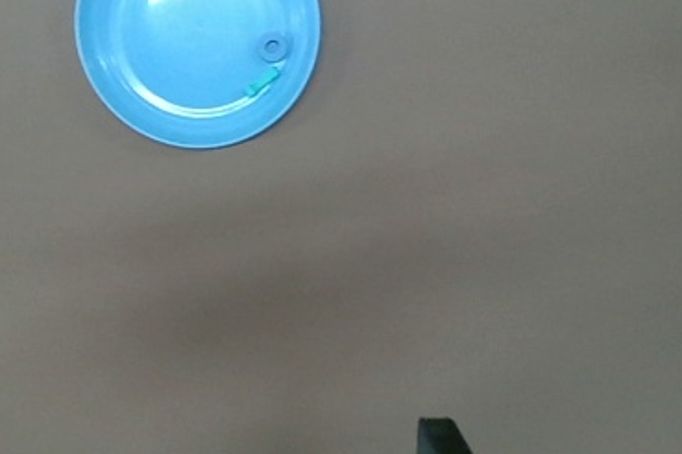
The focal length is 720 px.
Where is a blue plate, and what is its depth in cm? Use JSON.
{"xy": [196, 8], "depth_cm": 59.3}
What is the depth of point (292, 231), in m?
0.633
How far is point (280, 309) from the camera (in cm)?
64.7
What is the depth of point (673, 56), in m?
0.602
